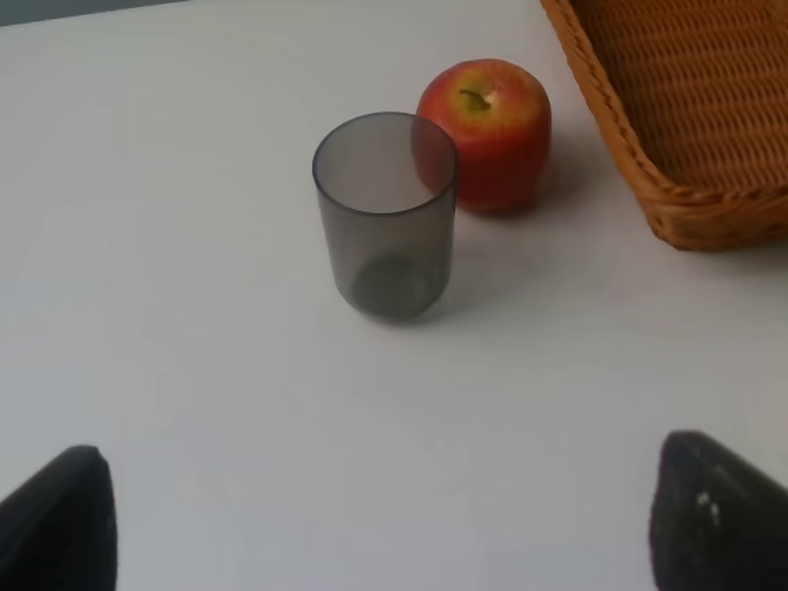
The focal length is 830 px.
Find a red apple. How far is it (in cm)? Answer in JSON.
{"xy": [486, 134], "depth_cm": 45.1}
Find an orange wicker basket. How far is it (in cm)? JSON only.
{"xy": [678, 84], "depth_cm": 54.3}
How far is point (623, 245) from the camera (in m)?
0.478
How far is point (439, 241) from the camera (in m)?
0.407
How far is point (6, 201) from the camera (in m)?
0.536
